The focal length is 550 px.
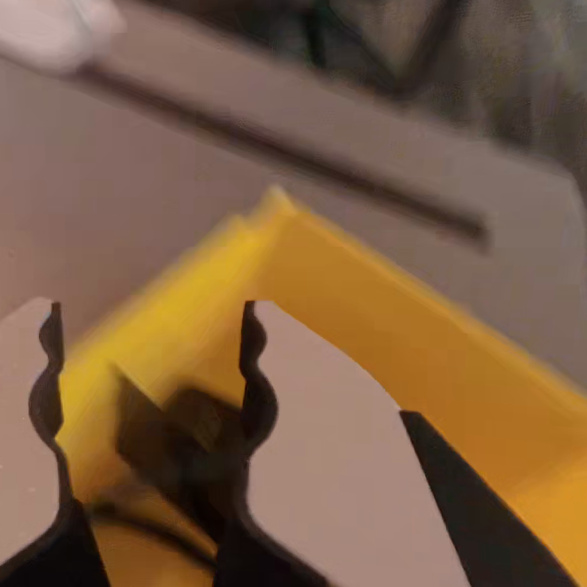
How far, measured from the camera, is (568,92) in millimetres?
2911

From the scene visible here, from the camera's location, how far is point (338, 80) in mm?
2271

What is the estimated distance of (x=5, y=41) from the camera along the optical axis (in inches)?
20.59

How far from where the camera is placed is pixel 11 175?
41.4 cm

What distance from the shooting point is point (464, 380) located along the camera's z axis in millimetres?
330

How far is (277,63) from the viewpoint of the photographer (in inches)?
26.62

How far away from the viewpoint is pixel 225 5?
2.43 metres

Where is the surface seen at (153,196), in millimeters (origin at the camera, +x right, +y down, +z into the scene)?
(-121, -82, 457)

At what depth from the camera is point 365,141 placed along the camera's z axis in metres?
0.63

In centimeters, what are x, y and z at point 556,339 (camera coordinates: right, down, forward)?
(20.1, 4.0, 51.2)
